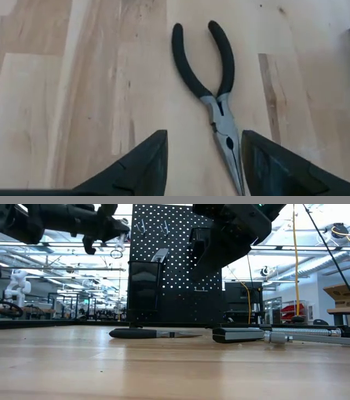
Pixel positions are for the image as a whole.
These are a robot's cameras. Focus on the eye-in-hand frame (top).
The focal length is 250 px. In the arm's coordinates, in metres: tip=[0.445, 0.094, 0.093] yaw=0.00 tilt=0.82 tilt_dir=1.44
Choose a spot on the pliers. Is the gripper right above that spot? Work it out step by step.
Pliers: pixel (213, 94)
Spot straight below the gripper: (178, 173)
Gap right in the image: about 0.031 m
Gap up in the image: about 0.068 m
Image right, in the arm's axes = (cos(yaw), sin(yaw)) = (cos(0.00), sin(0.00)) = (1.000, 0.000)
Image up, in the arm's axes = (-sin(yaw), cos(yaw)) = (0.000, 1.000)
Move = gap right * image right + gap up * image up = 0.031 * (1.000, 0.000) + 0.068 * (0.000, 1.000) = (0.031, 0.068) m
Goal = tip + move = (0.445, 0.094) + (0.031, 0.068) = (0.476, 0.162) m
Distance to move = sqrt(0.031^2 + 0.068^2) = 0.075 m
Lined up (within 0.02 m)? 0.075 >= 0.02, so no
